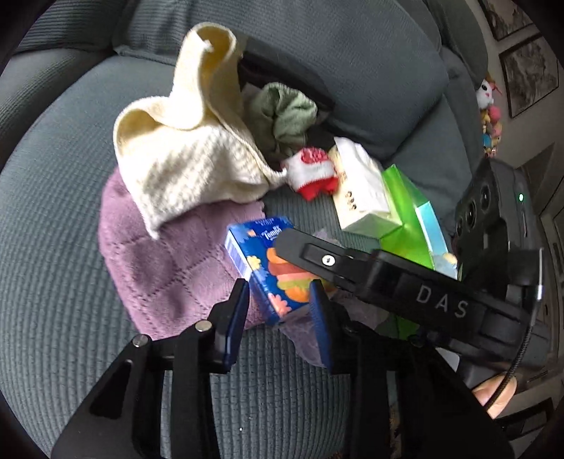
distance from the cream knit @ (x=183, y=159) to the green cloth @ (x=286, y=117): 12.1 centimeters
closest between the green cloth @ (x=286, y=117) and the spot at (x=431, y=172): the green cloth @ (x=286, y=117)
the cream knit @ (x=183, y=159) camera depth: 11.8 centimeters
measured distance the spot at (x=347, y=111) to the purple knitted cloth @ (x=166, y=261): 37.6 centimeters
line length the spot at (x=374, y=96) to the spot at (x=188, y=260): 40.2 centimeters
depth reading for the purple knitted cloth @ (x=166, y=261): 11.3 centimeters
